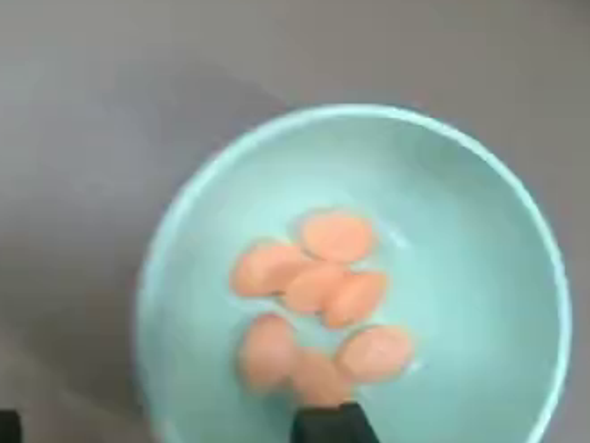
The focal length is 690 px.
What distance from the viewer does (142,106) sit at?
232 mm

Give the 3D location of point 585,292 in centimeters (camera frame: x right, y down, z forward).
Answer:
(10.7, 2.6, 27.2)

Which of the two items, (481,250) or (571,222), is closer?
(481,250)

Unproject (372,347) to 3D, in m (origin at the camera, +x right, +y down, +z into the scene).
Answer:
(0.025, 0.042, 0.235)

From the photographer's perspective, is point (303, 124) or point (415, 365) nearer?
point (303, 124)

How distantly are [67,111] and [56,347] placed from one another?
0.080 m

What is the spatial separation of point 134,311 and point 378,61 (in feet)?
0.405

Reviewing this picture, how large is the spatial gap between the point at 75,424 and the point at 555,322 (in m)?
0.155

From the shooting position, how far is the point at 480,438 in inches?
8.69

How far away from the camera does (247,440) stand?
0.216m

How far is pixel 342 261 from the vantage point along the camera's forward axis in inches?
9.26

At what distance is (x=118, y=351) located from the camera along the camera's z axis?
23.0cm

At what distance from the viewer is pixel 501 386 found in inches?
8.85

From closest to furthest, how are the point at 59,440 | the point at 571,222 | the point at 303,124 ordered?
the point at 303,124, the point at 59,440, the point at 571,222

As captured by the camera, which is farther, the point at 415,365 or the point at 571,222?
the point at 571,222

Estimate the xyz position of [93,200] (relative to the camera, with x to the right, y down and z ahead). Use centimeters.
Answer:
(-6.8, -0.7, 22.8)

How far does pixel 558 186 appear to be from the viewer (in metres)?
0.269

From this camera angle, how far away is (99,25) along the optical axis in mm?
228

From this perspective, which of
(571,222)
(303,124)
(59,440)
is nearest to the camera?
(303,124)

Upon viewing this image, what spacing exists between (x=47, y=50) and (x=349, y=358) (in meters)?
0.144

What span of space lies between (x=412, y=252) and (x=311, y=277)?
0.113 feet

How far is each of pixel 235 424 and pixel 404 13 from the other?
0.510ft

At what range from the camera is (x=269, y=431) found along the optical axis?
222 mm
